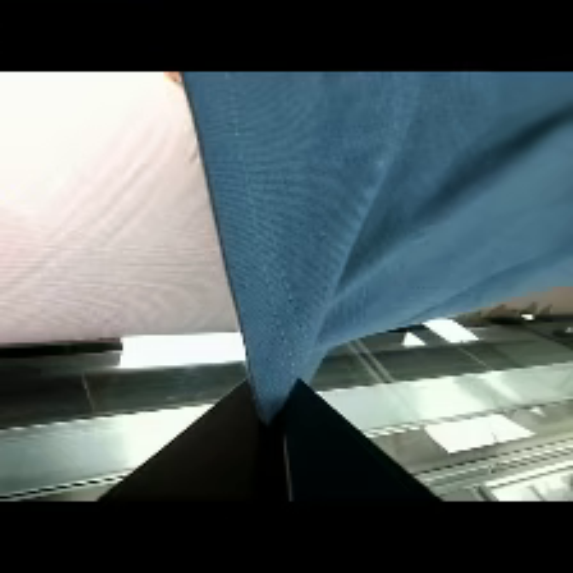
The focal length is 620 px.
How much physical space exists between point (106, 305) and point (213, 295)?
48 millimetres

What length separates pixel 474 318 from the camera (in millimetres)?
362

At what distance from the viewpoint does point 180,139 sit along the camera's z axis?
0.22 metres

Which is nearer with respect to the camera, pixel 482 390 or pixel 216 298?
pixel 216 298

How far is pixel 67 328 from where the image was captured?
251mm

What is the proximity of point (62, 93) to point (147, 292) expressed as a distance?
9.0 cm

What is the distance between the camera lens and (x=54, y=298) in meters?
0.24

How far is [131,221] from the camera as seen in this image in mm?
235

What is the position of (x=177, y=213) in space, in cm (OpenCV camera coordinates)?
(-3.5, -3.2, 24.1)

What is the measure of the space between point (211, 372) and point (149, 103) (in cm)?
13.4

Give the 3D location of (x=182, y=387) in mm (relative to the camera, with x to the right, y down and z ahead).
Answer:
(-40, 43, 291)

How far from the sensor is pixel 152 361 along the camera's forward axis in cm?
27.8

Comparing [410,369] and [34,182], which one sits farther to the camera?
[410,369]

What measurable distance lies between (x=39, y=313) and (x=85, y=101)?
0.287 feet

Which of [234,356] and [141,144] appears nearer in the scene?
[141,144]

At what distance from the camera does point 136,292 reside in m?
0.26

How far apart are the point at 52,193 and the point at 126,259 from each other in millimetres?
41

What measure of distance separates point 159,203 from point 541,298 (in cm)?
26.1

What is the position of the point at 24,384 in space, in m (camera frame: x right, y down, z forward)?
(-0.100, 0.037, 0.254)

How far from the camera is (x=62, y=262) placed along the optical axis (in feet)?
0.77

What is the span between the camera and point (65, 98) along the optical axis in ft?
0.65
